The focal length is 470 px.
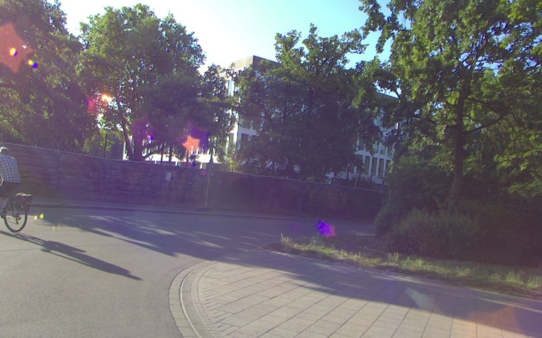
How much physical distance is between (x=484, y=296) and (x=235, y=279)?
16.3ft

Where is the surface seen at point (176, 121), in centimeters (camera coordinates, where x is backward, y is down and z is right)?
(-2573, -252, -519)

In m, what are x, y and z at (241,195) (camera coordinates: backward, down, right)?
(-29.18, 1.62, -1.87)

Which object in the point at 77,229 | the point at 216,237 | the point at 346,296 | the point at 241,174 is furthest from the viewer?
the point at 241,174

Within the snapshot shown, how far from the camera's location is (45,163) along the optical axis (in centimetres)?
2136

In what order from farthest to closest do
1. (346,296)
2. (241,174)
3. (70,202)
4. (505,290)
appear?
(241,174)
(70,202)
(505,290)
(346,296)

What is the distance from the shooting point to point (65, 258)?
7.99m

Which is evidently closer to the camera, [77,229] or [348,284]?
[348,284]

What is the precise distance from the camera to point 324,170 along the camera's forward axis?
117 ft

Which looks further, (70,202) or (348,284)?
(70,202)

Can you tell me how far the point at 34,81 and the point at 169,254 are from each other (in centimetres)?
1580

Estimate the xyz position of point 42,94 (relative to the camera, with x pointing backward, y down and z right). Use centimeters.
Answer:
(-2202, -342, -1091)

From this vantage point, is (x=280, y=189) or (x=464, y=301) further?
(x=280, y=189)

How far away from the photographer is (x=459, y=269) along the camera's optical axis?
12351mm

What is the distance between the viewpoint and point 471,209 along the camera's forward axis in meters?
15.5

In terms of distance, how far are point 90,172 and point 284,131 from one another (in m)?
14.5

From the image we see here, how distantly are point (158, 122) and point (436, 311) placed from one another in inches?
825

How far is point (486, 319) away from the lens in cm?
712

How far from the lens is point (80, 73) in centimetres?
4484

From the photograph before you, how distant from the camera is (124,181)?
2394cm

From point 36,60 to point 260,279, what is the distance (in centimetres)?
1994

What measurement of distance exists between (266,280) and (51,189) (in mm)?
16906

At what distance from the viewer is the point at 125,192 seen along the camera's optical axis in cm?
2403
